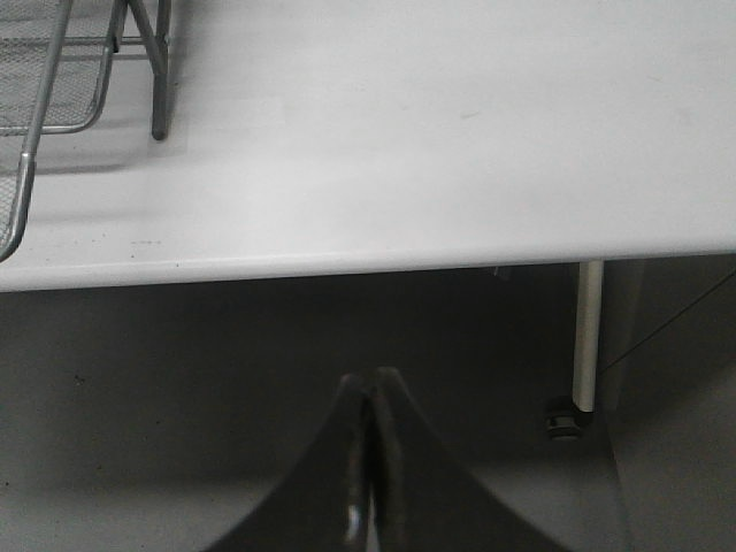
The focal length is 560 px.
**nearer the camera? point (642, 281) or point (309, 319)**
point (642, 281)

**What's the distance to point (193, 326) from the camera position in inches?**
45.2

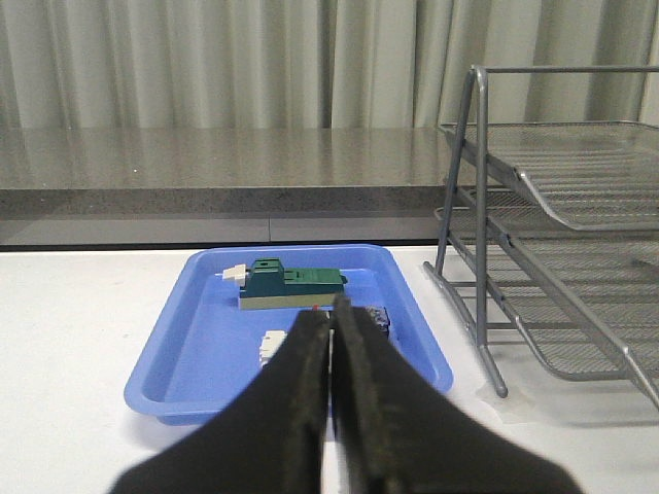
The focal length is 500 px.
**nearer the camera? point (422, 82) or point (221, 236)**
point (221, 236)

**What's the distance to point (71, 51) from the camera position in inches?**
47.8

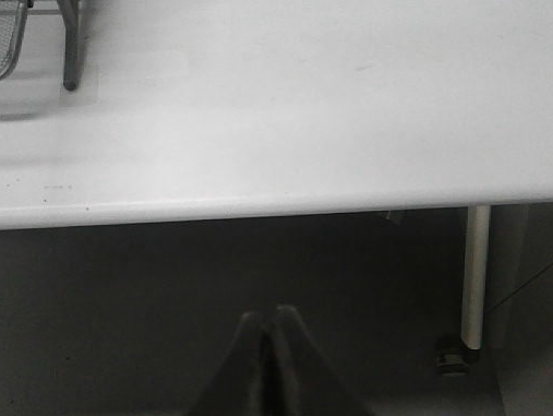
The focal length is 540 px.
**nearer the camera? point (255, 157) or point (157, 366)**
point (255, 157)

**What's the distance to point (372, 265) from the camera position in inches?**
45.5

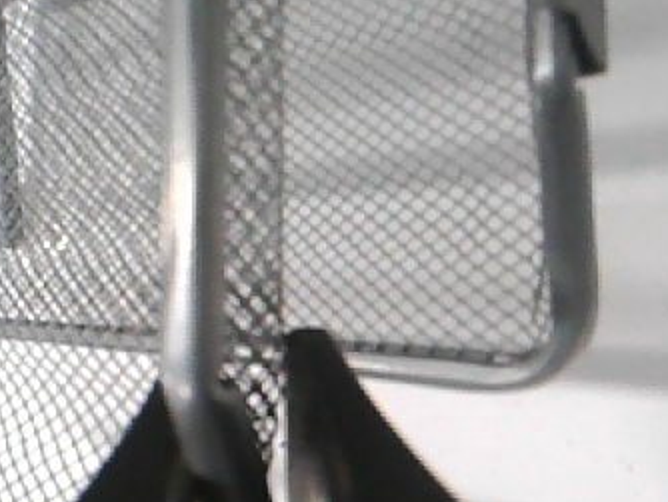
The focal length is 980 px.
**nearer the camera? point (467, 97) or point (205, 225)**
point (205, 225)

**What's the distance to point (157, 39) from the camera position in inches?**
10.4

